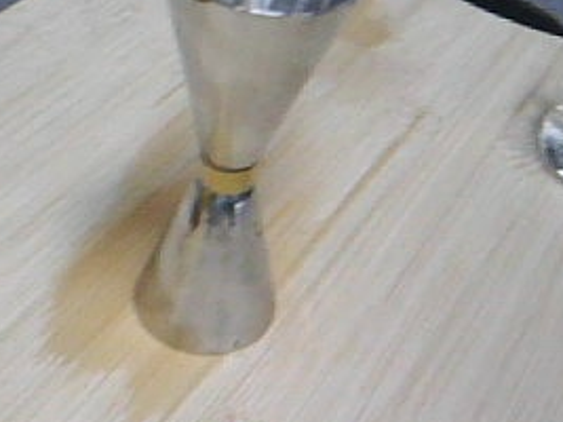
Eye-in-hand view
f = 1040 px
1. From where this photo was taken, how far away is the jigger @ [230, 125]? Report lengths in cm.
approximately 24.1 cm
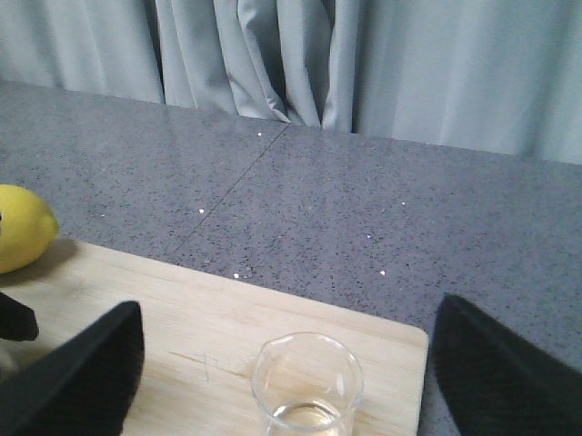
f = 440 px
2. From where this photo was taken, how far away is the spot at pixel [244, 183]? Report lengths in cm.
approximately 48.2 cm
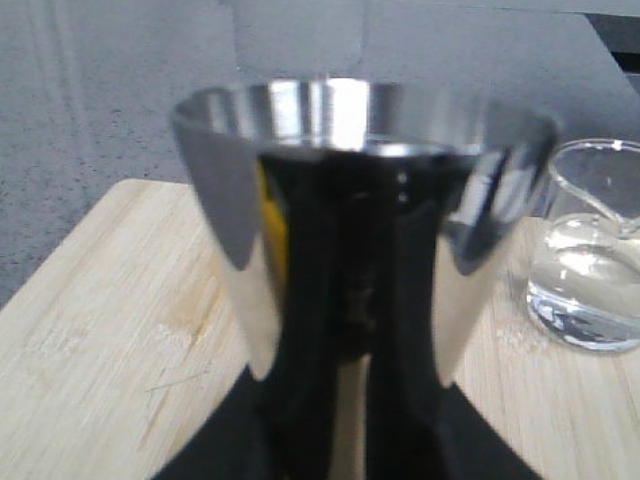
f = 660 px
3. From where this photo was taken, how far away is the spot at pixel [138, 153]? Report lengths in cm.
approximately 39.3 cm
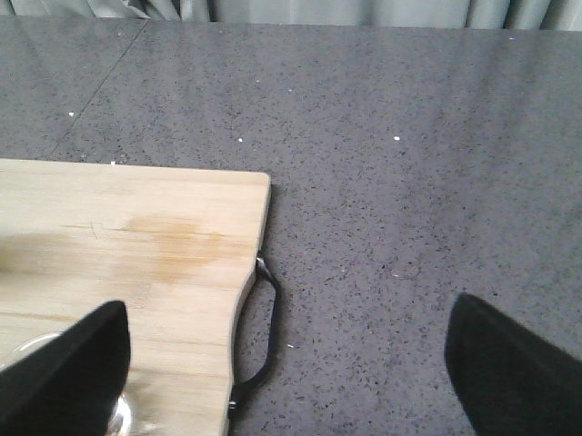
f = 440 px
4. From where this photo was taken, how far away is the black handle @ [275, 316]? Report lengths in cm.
approximately 29.6 cm
